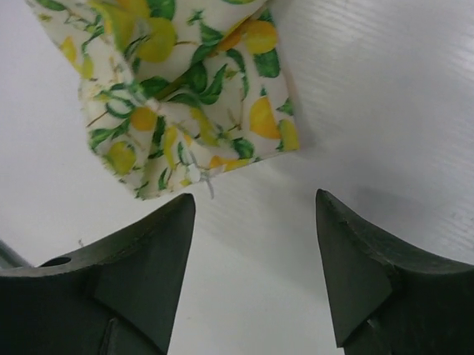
fingertips to the lemon skirt: 0.08 m
